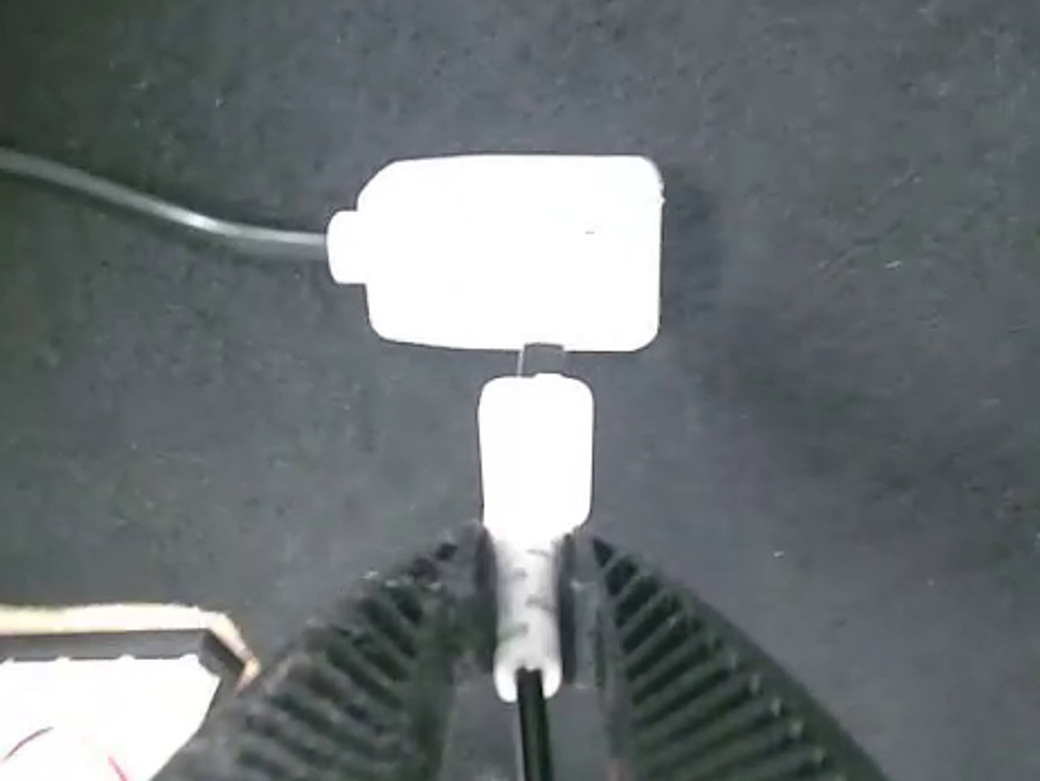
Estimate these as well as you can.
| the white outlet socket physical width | 3.2 centimetres |
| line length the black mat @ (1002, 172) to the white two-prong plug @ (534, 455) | 10.2 centimetres |
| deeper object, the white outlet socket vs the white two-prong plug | The white outlet socket |
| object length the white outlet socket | 5.8 centimetres |
